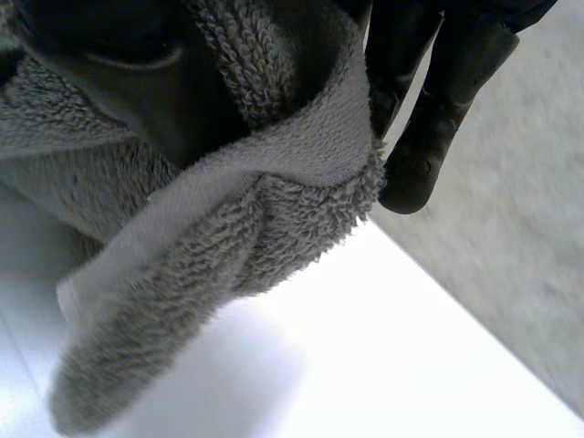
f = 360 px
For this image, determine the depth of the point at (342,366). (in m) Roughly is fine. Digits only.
0.30
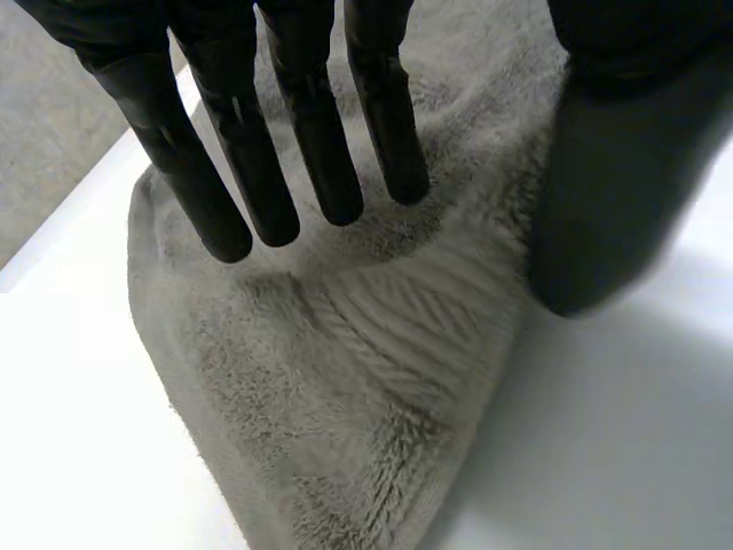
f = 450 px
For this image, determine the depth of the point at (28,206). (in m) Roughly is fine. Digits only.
0.58
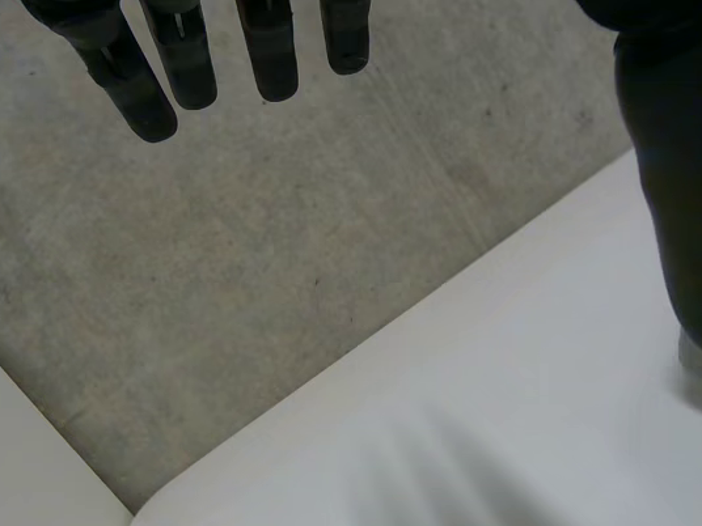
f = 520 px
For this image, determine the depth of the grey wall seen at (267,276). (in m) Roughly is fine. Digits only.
0.64
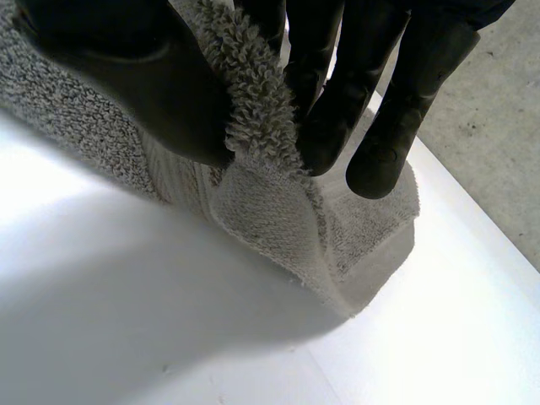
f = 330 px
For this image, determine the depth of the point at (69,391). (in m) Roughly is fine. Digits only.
0.11
